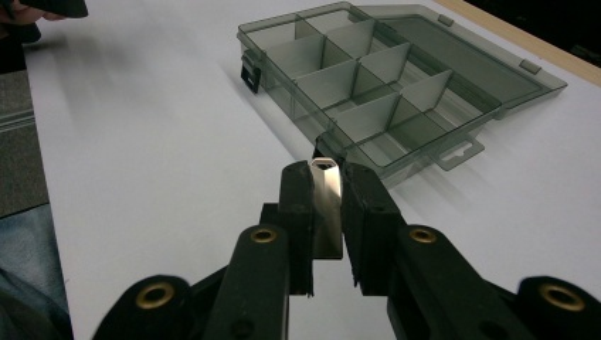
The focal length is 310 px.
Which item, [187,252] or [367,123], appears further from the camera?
[367,123]

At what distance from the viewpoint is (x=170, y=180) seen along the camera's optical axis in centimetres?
22.0

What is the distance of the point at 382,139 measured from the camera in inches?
10.08

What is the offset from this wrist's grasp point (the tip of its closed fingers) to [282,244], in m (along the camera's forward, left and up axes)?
(-0.045, 0.013, -0.008)

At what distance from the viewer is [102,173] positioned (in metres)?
0.22

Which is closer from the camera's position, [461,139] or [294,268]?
[294,268]

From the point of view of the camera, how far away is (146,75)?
296 millimetres

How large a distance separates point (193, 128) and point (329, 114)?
116mm

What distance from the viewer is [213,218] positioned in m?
0.20

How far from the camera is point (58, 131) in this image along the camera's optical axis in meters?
0.24

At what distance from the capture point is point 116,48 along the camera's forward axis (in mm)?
320

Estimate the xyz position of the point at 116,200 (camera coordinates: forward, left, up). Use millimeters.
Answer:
(208, 124, -20)

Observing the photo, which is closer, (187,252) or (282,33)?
(187,252)

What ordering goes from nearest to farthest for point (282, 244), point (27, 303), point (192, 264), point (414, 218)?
point (282, 244) < point (192, 264) < point (414, 218) < point (27, 303)

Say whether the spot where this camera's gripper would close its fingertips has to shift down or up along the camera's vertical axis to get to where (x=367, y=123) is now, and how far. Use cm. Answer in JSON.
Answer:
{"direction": "up", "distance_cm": 4.4}

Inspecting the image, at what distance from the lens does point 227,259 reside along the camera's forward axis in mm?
187

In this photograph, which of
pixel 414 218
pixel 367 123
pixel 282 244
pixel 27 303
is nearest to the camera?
pixel 282 244

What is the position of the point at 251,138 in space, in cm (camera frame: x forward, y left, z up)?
(25.2, 3.9, 2.7)

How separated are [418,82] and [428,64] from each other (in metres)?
0.05

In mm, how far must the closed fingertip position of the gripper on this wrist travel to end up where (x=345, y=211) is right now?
23

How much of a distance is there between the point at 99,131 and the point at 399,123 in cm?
24.0

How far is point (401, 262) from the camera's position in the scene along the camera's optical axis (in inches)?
2.67

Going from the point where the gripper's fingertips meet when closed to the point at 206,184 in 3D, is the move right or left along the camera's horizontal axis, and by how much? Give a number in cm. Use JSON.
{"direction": "left", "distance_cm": 7.5}

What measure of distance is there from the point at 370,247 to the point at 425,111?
0.24 meters

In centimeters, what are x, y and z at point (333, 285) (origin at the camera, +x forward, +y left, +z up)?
(18.1, -2.0, -6.8)

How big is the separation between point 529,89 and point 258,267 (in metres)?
0.36

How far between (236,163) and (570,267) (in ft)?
0.78
